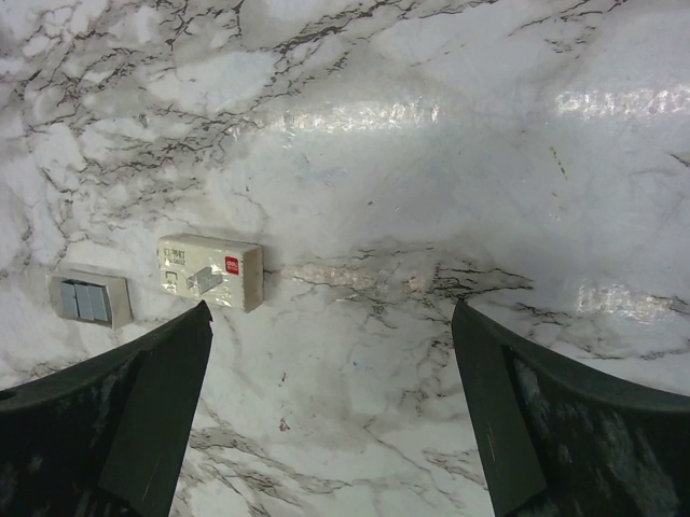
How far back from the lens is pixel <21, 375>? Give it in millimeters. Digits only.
333
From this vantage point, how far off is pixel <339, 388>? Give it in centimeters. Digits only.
21.7
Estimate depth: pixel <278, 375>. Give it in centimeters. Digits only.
23.0
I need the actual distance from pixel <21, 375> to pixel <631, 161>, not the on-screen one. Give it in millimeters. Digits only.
424
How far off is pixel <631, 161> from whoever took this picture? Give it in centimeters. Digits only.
14.6
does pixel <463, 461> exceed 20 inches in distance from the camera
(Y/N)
N.
